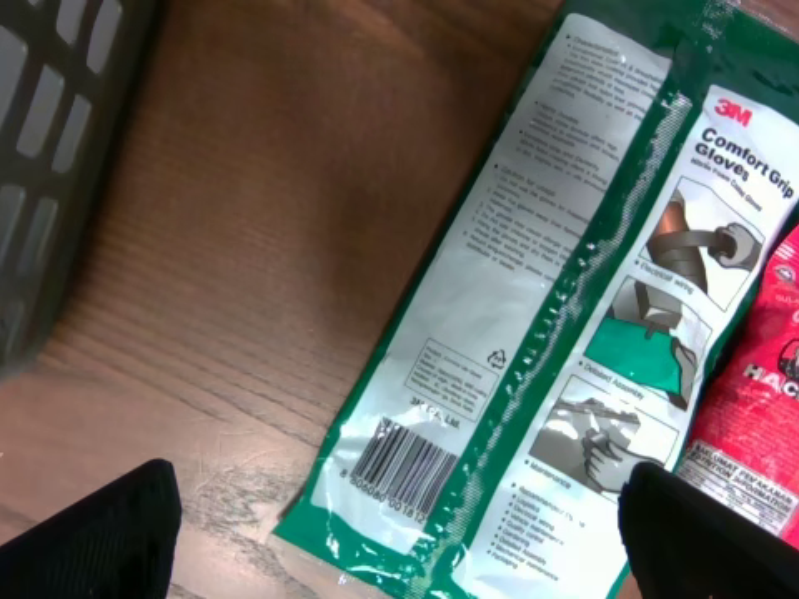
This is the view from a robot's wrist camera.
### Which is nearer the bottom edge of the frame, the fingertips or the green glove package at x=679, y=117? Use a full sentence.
The fingertips are closer to the bottom edge than the green glove package at x=679, y=117.

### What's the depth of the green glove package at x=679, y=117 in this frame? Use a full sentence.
From the lens, the green glove package at x=679, y=117 is about 23.0 centimeters away.

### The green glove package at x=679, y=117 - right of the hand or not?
Yes

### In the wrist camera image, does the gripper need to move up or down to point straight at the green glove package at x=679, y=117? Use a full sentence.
From the wrist cam's viewpoint, getting the tool on the green glove package at x=679, y=117 means going up.

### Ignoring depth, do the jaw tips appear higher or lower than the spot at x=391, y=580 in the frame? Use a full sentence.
In the frame, the jaw tips appear higher than the spot at x=391, y=580.

